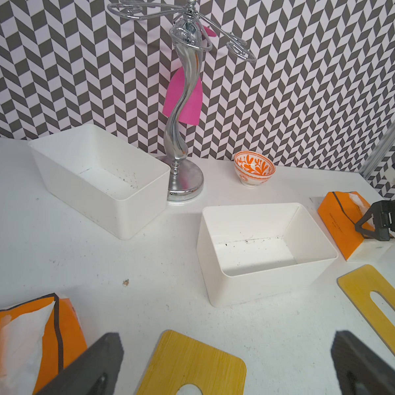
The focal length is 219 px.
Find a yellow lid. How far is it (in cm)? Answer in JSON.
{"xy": [191, 365], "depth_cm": 29.6}
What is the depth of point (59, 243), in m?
0.377
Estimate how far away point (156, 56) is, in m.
0.501
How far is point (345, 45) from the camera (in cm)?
56.4
